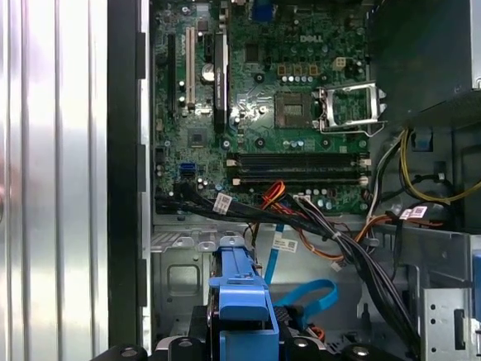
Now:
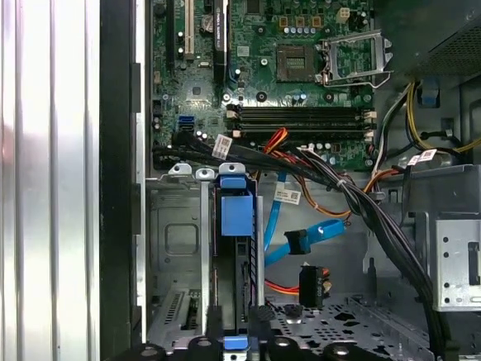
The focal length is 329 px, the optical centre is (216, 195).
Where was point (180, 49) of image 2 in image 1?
[181, 98]
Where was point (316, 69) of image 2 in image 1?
[313, 116]
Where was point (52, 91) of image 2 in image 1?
[57, 135]
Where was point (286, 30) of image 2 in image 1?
[284, 78]
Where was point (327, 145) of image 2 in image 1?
[324, 191]
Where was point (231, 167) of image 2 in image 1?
[231, 239]
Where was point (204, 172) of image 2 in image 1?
[206, 245]
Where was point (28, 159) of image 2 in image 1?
[34, 202]
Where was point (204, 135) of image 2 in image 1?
[205, 182]
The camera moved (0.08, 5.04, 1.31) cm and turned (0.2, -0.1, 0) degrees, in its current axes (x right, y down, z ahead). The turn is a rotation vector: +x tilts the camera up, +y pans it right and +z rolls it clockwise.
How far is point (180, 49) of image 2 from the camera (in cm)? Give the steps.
Same point in image 1: (181, 98)
Lens distortion: small
With the camera's turn undone = (181, 98) rotated by (-0.2, 0.1, 0) degrees = (182, 99)
Disparity in y = 99 − 49 = 50 px
Pixels from centre = 99 − 195 = -96 px
Depth = (focal length × move down − pixels from centre × move ahead) ÷ disparity = (329 × 5.04 − (-96) × 1.31) ÷ 50 = (1658.16 − (-125.76)) ÷ 50 = 1783.92 ÷ 50 = 35.7 cm
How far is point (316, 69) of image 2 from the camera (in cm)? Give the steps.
Same point in image 1: (313, 116)
Lens distortion: small
With the camera's turn undone = (313, 116) rotated by (-0.2, 0.1, 0) degrees = (314, 117)
Disparity in y = 117 − 69 = 48 px
Pixels from centre = 117 − 195 = -78 px
Depth = (focal length × move down − pixels from centre × move ahead) ÷ disparity = (329 × 5.04 − (-78) × 1.31) ÷ 48 = (1658.16 − (-102.18)) ÷ 48 = 1760.34 ÷ 48 = 36.7 cm
